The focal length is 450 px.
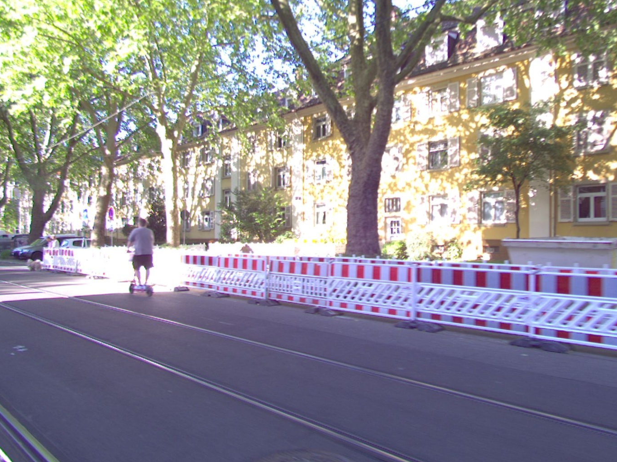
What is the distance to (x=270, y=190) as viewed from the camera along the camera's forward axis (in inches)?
1345

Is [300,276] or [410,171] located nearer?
[300,276]

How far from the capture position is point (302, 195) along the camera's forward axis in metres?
31.6

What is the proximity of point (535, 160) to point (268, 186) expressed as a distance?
2180 cm

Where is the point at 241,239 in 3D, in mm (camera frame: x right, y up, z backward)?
(-4598, -599, -32154)

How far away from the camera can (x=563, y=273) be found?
6811mm

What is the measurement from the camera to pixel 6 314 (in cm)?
977

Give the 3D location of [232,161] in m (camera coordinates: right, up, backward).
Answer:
(-6.25, 5.68, -38.36)

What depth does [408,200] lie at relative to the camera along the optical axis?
2535 cm

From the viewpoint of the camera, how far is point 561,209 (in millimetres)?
19322

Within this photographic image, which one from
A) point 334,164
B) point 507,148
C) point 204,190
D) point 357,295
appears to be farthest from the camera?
point 204,190

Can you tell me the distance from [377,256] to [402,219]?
1331cm

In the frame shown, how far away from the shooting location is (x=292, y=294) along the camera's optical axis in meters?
12.2

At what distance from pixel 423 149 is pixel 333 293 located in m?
15.6

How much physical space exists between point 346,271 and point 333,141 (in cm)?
2162

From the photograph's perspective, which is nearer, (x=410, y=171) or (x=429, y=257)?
(x=429, y=257)

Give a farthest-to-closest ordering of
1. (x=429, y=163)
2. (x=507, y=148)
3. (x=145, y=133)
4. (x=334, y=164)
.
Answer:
(x=145, y=133)
(x=334, y=164)
(x=429, y=163)
(x=507, y=148)

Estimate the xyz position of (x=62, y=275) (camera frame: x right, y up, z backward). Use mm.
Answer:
(-10768, -1923, -20890)

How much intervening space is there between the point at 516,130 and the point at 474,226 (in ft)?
19.8

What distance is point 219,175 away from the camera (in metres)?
39.8

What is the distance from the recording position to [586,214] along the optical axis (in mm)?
21685

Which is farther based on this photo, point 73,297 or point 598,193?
point 598,193

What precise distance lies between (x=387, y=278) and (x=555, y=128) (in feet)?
41.4
